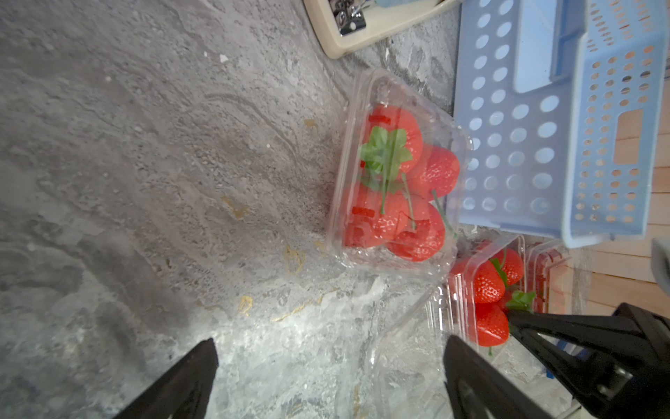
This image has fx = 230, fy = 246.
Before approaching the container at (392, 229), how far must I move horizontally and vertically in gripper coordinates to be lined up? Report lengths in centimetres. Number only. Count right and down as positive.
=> (3.4, -2.4)
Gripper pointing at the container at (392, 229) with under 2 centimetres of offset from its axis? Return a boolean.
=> False
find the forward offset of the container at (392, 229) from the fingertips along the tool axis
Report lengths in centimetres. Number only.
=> 4.8
